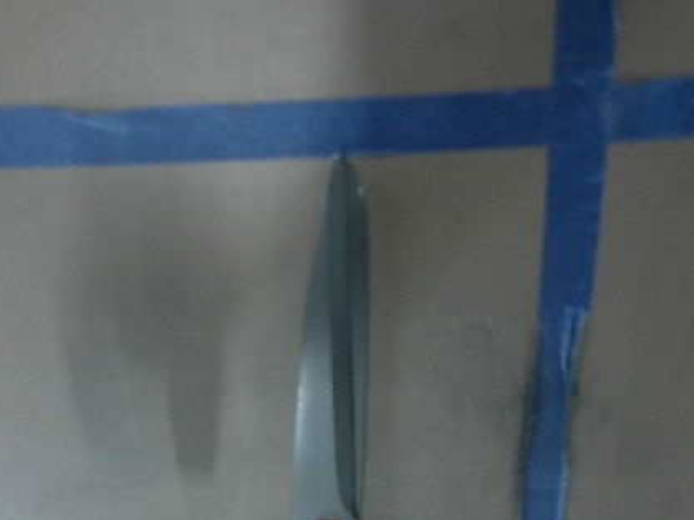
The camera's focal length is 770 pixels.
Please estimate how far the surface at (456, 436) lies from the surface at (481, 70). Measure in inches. roughly 2.9 in
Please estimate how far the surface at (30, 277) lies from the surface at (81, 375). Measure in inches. roughly 0.9 in
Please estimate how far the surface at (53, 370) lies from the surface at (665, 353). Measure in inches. roughly 4.8 in
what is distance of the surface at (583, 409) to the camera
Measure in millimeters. About 155 mm from the camera.
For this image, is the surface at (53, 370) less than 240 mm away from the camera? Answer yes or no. yes
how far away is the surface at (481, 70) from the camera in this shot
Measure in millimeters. Maybe 130 mm.
